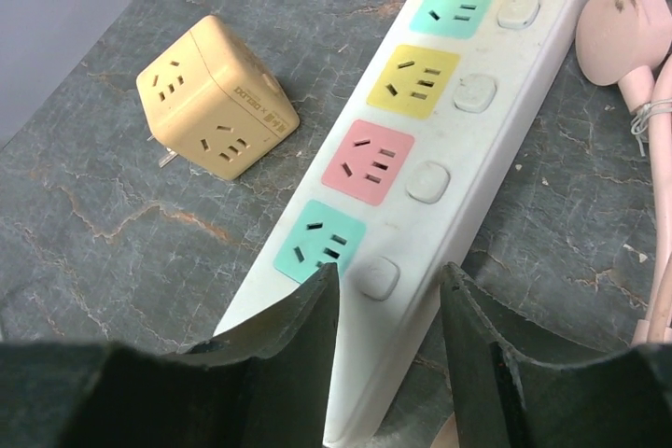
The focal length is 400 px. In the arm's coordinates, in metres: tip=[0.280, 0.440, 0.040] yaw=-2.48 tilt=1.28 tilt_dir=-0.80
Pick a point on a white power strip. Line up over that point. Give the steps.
White power strip: at (391, 201)
Where the gripper would land: (390, 271)
Gap right in the picture ~ -0.001 m
Gap up in the picture ~ 0.028 m
Picture right, in the arm's axes = (cos(yaw), sin(yaw)) = (cos(-2.48), sin(-2.48)) = (-0.789, -0.614)
Picture up, in the arm's axes = (-sin(yaw), cos(yaw)) = (0.614, -0.789)
Move = gap right * picture right + gap up * picture up = -0.001 * (-0.789, -0.614) + 0.028 * (0.614, -0.789) = (0.018, -0.021) m
New position = tip + move = (0.280, 0.440) + (0.018, -0.021) = (0.298, 0.419) m
Length of the move = sqrt(0.018**2 + (-0.021)**2) = 0.028 m
Lined up already (within 0.02 m)? 0.028 >= 0.02, so no
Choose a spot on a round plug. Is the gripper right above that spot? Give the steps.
Round plug: at (624, 27)
Where the gripper would land: (390, 271)
Gap right in the picture ~ 0.093 m
Gap up in the picture ~ 0.084 m
Picture right, in the arm's axes = (cos(yaw), sin(yaw)) = (cos(-2.48), sin(-2.48)) = (-0.789, -0.614)
Picture up, in the arm's axes = (-sin(yaw), cos(yaw)) = (0.614, -0.789)
Move = gap right * picture right + gap up * picture up = 0.093 * (-0.789, -0.614) + 0.084 * (0.614, -0.789) = (-0.022, -0.123) m
New position = tip + move = (0.280, 0.440) + (-0.022, -0.123) = (0.258, 0.317) m
Length of the move = sqrt((-0.022)**2 + (-0.123)**2) = 0.125 m
Lined up (within 0.02 m)? 0.125 >= 0.02, so no
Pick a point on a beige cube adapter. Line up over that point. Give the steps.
Beige cube adapter: at (221, 114)
Where the gripper would land: (390, 271)
Gap right in the picture ~ -0.087 m
Gap up in the picture ~ 0.085 m
Picture right, in the arm's axes = (cos(yaw), sin(yaw)) = (cos(-2.48), sin(-2.48)) = (-0.789, -0.614)
Picture up, in the arm's axes = (-sin(yaw), cos(yaw)) = (0.614, -0.789)
Move = gap right * picture right + gap up * picture up = -0.087 * (-0.789, -0.614) + 0.085 * (0.614, -0.789) = (0.121, -0.014) m
New position = tip + move = (0.280, 0.440) + (0.121, -0.014) = (0.401, 0.426) m
Length of the move = sqrt(0.121**2 + (-0.014)**2) = 0.122 m
Lined up already (within 0.02 m)? 0.122 >= 0.02, so no
